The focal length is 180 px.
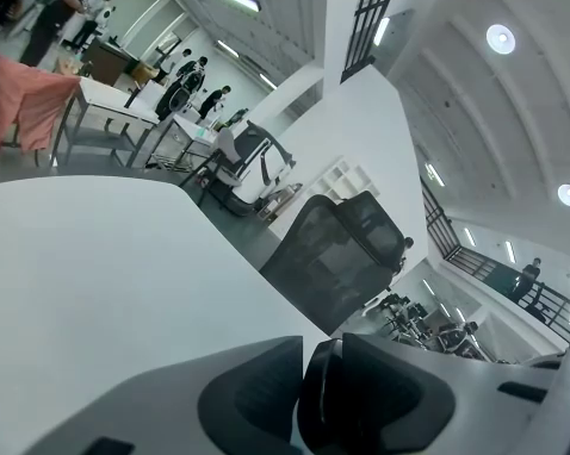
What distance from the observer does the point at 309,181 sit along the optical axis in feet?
11.221

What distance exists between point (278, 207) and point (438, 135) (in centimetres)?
656.0

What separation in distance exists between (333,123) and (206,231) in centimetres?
361.9

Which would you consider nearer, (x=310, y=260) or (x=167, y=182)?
(x=310, y=260)

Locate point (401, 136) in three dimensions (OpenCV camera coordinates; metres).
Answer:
(2.270, -1.935, 3.023)

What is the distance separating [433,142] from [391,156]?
14.759ft

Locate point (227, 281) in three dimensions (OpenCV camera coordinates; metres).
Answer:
(-0.121, 0.110, 0.364)

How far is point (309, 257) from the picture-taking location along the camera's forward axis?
70.4cm

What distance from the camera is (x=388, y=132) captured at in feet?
10.010

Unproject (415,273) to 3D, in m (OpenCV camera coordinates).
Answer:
(4.001, 1.389, 4.543)

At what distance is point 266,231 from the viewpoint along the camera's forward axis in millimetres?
2934

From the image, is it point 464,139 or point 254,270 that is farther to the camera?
point 464,139

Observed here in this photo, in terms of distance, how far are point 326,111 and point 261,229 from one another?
2606 millimetres

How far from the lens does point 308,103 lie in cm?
465.1

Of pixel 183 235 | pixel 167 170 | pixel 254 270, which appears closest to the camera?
pixel 183 235

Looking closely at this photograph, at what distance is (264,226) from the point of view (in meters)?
3.003

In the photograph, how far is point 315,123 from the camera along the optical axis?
3280 millimetres

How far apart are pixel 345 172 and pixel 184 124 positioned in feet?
8.753

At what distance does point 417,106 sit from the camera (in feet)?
15.629

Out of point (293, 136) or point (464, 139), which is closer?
point (293, 136)

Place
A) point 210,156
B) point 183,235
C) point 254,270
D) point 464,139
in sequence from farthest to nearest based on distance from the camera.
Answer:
point 464,139 → point 210,156 → point 254,270 → point 183,235

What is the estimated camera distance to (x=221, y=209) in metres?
2.353

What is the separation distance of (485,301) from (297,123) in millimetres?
5971
